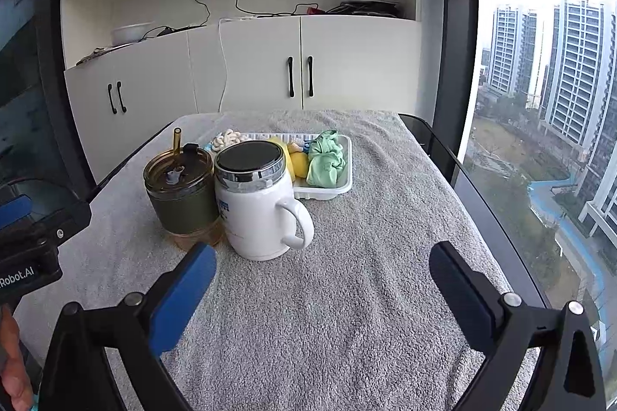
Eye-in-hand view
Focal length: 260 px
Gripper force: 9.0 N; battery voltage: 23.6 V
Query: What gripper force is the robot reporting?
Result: The gripper force is 9.0 N.
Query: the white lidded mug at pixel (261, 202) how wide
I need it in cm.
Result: 8.5 cm
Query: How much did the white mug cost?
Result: Can't tell from the photo.
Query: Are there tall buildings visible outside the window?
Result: Yes, there are.
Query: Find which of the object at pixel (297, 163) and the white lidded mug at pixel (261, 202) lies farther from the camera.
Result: The object at pixel (297, 163)
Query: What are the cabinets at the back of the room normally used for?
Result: They are normally used for storing things.
